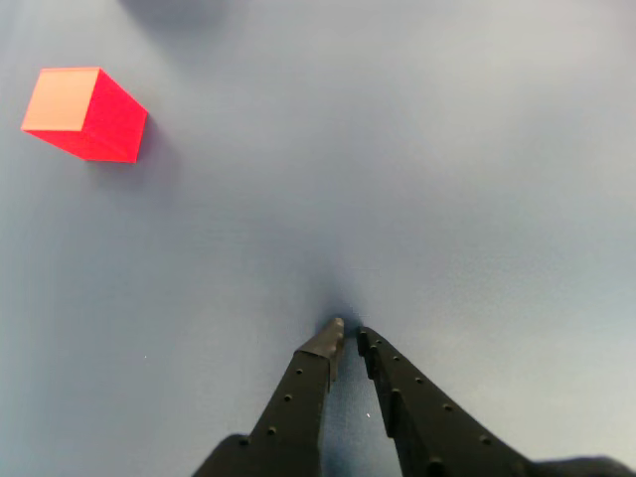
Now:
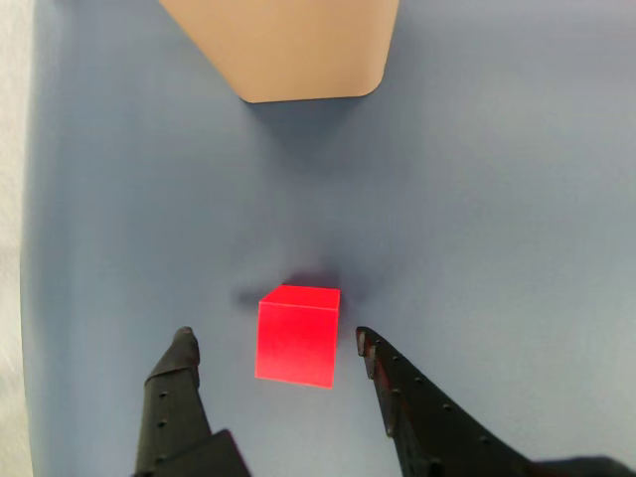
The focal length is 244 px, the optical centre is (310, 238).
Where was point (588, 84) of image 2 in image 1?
out of view
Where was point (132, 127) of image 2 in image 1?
out of view
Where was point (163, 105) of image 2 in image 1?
out of view
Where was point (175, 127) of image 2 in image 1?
out of view
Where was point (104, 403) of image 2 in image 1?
out of view
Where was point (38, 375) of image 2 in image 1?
out of view
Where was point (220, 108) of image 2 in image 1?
out of view
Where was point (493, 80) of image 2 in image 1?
out of view
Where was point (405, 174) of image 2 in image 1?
out of view
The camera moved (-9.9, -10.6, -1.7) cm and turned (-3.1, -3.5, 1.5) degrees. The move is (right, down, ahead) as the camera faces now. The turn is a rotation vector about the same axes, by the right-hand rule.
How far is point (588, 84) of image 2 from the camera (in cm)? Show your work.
Same point in image 1: out of view, so can't triangulate
Depth by eye ≈ 12.9 cm
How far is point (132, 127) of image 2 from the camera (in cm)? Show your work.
Same point in image 1: out of view, so can't triangulate
Depth by eye ≈ 15.2 cm
